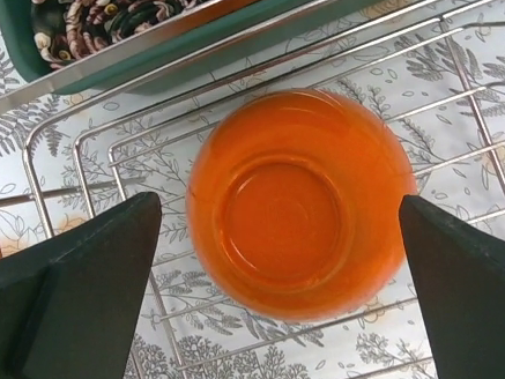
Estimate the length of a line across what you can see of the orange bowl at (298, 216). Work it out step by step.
True size ≈ 9.6 cm
Edges: (280, 319), (317, 90)
Apparent size = √((317 − 280)² + (319 − 90)²) = 232 px
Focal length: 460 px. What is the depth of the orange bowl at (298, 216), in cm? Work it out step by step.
Distance from the camera = focal length × true size / apparent size = 460 × 9.6 / 232 = 19.0 cm
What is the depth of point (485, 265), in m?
0.09
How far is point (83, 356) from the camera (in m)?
0.10
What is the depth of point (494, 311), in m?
0.09
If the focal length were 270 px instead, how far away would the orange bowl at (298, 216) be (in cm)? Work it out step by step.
Distance from the camera = focal length × true size / apparent size = 270 × 9.6 / 232 = 11.2 cm
